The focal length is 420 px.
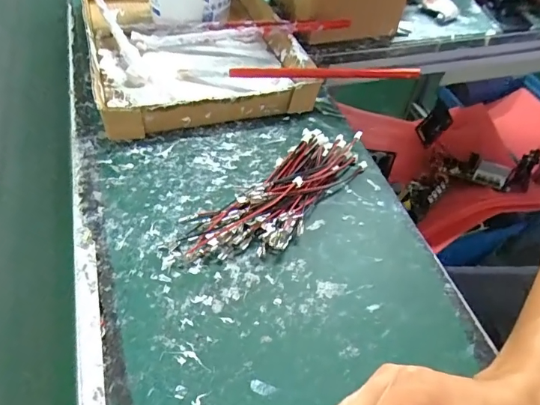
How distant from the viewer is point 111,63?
50.7cm

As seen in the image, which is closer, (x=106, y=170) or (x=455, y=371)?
(x=455, y=371)

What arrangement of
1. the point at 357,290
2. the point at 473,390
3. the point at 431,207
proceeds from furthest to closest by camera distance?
1. the point at 431,207
2. the point at 357,290
3. the point at 473,390

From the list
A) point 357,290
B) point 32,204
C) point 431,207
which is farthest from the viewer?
point 431,207

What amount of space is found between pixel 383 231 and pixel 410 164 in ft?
2.398

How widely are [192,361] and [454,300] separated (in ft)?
0.675

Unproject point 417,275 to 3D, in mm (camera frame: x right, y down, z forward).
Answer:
(120, 60, 345)

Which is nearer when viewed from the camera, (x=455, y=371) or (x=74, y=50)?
(x=455, y=371)

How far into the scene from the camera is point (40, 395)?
0.269m

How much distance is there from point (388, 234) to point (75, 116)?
0.343 meters

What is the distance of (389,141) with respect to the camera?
104.9 cm

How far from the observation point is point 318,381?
0.283 meters

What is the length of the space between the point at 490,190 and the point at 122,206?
2.885ft

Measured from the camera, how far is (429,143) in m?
1.055

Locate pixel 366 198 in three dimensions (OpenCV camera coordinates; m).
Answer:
(0.091, -0.004, 0.396)

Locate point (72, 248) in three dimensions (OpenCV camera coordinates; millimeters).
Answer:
(-158, 37, 336)

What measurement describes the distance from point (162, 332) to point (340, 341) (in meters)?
0.127

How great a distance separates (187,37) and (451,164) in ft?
2.446

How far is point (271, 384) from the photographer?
0.279 meters

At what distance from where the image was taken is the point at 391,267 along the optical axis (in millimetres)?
348

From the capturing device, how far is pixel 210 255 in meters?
0.337

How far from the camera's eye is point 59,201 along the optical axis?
369mm
